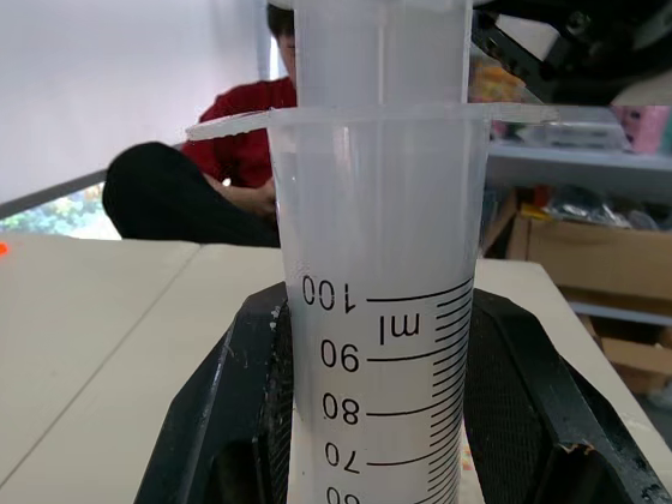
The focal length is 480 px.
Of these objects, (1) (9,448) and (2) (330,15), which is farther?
(1) (9,448)

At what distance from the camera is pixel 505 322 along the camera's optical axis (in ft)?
0.25

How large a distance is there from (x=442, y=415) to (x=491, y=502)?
1.5cm

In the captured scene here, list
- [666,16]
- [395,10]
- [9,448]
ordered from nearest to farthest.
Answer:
[395,10], [666,16], [9,448]

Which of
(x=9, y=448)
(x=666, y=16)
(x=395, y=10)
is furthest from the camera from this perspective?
(x=9, y=448)

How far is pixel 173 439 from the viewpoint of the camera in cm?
6.1

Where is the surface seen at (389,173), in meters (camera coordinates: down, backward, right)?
(-0.011, -0.066, 0.007)

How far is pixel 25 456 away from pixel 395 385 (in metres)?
0.29

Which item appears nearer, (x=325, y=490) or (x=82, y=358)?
(x=325, y=490)

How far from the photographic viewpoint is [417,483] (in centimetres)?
8.1

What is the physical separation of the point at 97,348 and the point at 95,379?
0.04 m

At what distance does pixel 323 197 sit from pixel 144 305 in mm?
394

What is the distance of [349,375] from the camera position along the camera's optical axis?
0.07m

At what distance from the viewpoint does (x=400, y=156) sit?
6.5 cm

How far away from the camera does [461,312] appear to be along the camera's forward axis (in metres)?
0.07

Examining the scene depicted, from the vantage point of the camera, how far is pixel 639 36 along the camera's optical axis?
11.8 centimetres

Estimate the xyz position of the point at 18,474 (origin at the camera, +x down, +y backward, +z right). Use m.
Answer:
(0.125, -0.257, -0.178)

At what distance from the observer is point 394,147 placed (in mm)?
65

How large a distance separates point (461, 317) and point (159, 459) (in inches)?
1.90

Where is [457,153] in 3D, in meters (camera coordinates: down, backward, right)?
(-0.014, -0.068, 0.017)

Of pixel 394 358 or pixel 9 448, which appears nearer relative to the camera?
pixel 394 358

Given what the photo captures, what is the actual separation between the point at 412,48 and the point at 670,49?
0.316ft

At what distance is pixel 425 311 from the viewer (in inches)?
2.79
